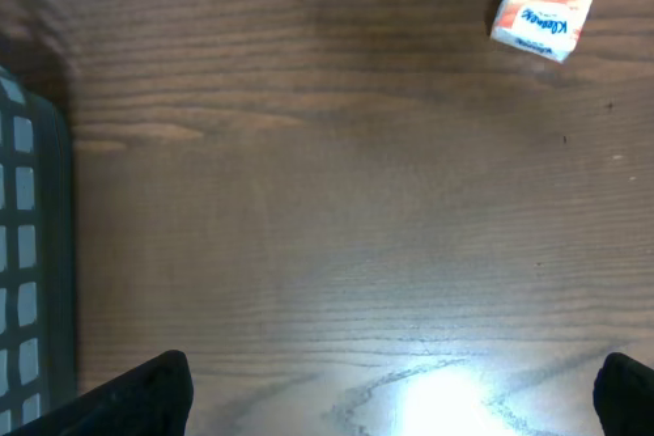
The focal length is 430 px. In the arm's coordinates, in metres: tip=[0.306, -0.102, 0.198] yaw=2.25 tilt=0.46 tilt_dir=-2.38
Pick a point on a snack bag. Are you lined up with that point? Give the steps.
Snack bag: at (539, 21)
Going straight down, the gripper lands at: (400, 274)
Offset right in the image ≈ 0.086 m
Offset up in the image ≈ 0.164 m
Image right, in the arm's axes = (cos(yaw), sin(yaw)) = (cos(2.25), sin(2.25)) = (-0.628, 0.778)
Image up, in the arm's axes = (-sin(yaw), cos(yaw)) = (-0.778, -0.628)
Move = offset right × image right + offset up × image up = 0.086 × (-0.628, 0.778) + 0.164 × (-0.778, -0.628) = (-0.182, -0.036) m
Target = tip + move = (0.306, -0.102) + (-0.182, -0.036) = (0.124, -0.138) m
Distance to move = √((-0.182)² + (-0.036)²) = 0.186 m
Lined up (within 0.02 m)? 0.186 ≥ 0.02, so no
